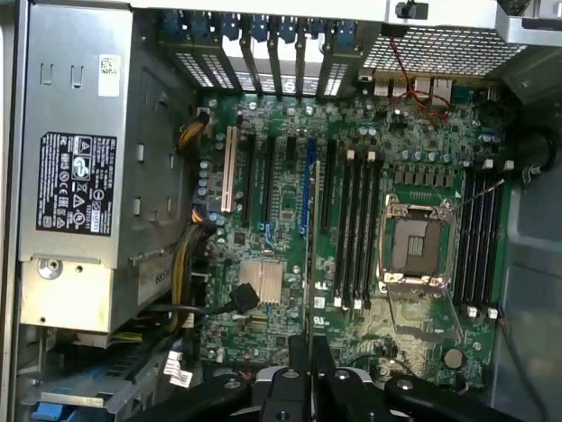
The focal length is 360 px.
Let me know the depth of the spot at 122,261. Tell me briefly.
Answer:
The spot at 122,261 is at a depth of 238 millimeters.
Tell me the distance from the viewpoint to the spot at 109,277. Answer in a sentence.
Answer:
The camera sees the spot at 109,277 at a depth of 232 millimeters.
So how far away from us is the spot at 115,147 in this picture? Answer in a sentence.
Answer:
The camera is separated from the spot at 115,147 by 227 millimeters.
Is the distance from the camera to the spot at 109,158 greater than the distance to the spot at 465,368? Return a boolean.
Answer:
false
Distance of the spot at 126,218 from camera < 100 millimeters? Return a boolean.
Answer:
false
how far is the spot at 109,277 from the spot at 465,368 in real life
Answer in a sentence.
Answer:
In the real scene, the spot at 465,368 and the spot at 109,277 are separated by 362 millimeters, point to point.
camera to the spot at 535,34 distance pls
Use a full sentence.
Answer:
The distance between the camera and the spot at 535,34 comes out to 228 millimeters.
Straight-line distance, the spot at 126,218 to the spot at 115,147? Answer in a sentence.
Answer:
From the spot at 126,218 to the spot at 115,147 it is 47 millimeters.
